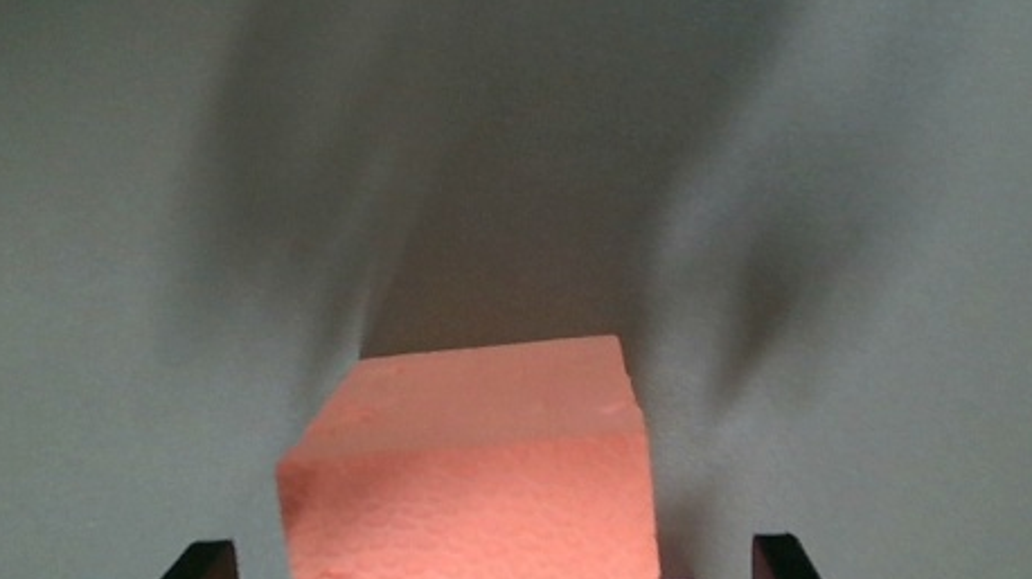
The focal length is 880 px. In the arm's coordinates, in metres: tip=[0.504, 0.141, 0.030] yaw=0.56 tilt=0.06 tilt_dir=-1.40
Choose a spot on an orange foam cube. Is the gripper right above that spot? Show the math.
Orange foam cube: at (467, 501)
Where the gripper would land: (497, 550)
Error right in the image: about -0.003 m
Error up in the image: about 0.021 m
Image right, in the arm's axes = (cos(yaw), sin(yaw)) = (cos(0.56), sin(0.56)) = (0.847, 0.531)
Image up, in the arm's axes = (-sin(yaw), cos(yaw)) = (-0.531, 0.847)
Move = error right * image right + error up * image up = -0.003 * (0.847, 0.531) + 0.021 * (-0.531, 0.847) = (-0.014, 0.016) m
New position = tip + move = (0.504, 0.141) + (-0.014, 0.016) = (0.490, 0.157) m
Distance to move = sqrt((-0.014)^2 + 0.016^2) = 0.021 m
Lined up (within 0.02 m)? 0.021 >= 0.02, so no
